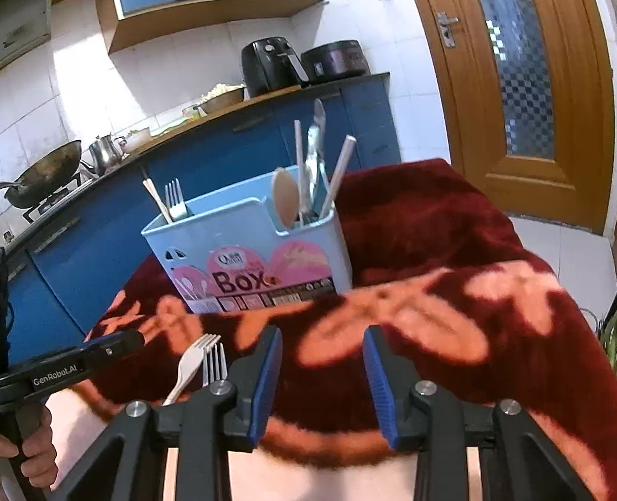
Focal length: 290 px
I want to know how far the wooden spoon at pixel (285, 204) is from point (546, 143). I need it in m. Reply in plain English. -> The real-world distance between the wooden spoon at pixel (285, 204) and point (546, 143) is approximately 1.386m.
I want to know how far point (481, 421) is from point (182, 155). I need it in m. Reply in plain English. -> The real-world distance between point (481, 421) and point (182, 155) is approximately 0.824m.
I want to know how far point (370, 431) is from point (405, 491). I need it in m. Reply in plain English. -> The real-world distance between point (370, 431) and point (405, 491) is approximately 0.044m.
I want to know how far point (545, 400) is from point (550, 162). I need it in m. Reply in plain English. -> The real-world distance between point (545, 400) and point (550, 162) is approximately 1.371m.
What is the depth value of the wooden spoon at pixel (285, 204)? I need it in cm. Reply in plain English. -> From where the picture was taken, the wooden spoon at pixel (285, 204) is about 20.4cm away.
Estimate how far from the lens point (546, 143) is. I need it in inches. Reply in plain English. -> Measured from the camera, point (546, 143) is 36.2in away.
